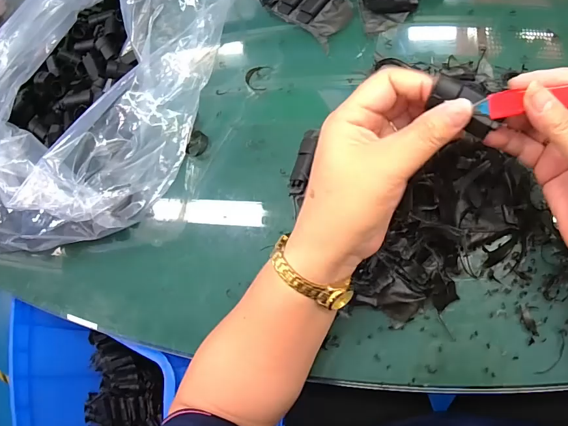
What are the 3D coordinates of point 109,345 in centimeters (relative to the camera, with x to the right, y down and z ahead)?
(-41.8, 29.5, 82.6)

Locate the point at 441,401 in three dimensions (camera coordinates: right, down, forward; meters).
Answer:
(0.208, 0.274, 0.495)

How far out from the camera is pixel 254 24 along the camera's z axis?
0.513 meters

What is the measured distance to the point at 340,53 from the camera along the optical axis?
0.399 metres

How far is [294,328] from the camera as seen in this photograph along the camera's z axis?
0.266 metres

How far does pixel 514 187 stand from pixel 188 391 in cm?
32.7

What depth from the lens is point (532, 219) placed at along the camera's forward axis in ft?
0.950

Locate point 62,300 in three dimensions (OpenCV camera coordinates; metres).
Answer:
(-0.323, 0.121, 0.498)

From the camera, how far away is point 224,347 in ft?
0.944

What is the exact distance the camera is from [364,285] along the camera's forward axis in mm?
321

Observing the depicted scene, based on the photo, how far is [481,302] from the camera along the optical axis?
0.985 feet

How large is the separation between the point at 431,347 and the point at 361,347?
0.061 metres

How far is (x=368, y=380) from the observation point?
0.325m

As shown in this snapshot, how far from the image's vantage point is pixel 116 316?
0.462 metres
